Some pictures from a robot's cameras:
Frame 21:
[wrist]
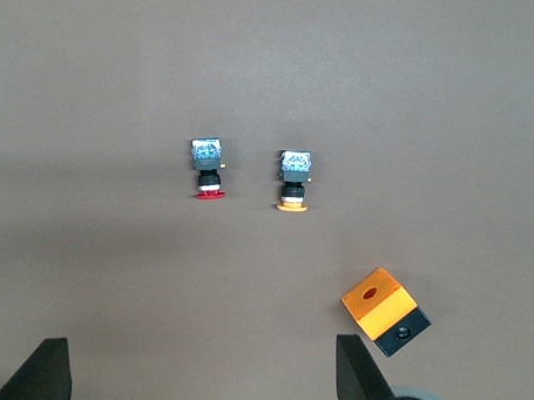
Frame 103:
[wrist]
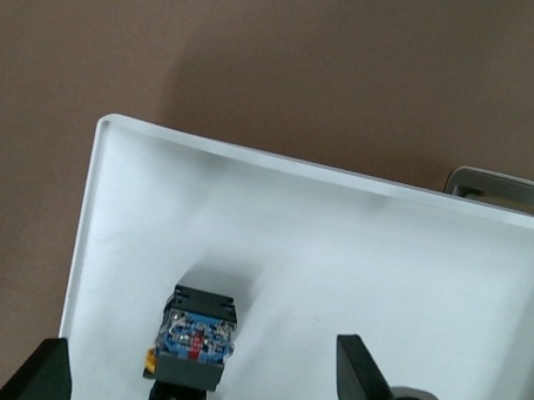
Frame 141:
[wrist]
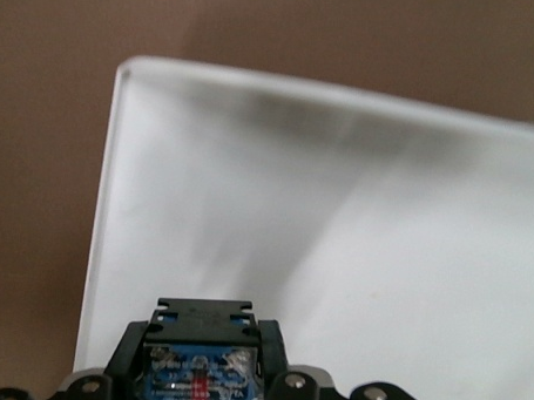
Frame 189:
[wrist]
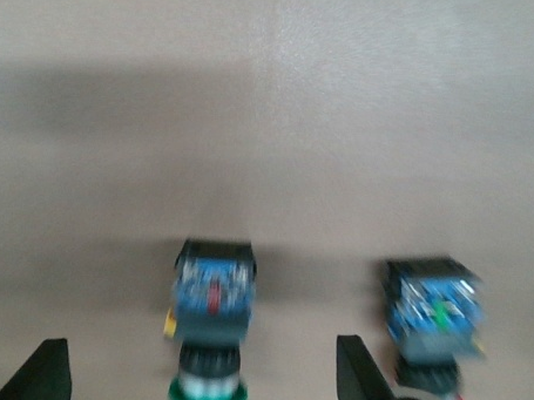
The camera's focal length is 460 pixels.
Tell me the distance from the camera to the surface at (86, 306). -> around 221 mm
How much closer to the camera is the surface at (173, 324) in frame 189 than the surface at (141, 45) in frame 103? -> 77 mm
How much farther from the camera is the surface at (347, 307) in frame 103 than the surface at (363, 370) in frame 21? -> 128 mm
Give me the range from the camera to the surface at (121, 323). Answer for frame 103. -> around 244 mm
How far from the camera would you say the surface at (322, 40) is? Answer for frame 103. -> around 294 mm
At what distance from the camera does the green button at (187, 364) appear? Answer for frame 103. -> around 222 mm
